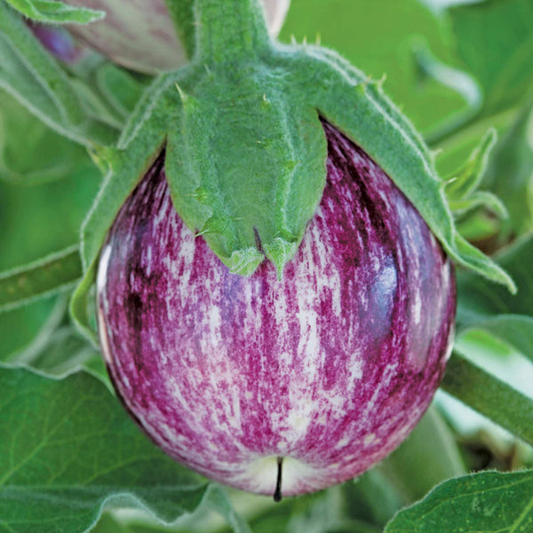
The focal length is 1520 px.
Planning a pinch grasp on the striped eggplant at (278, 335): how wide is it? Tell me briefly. Something like 9.0 cm.
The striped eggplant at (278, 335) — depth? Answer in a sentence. I'd estimate 37.9 cm.
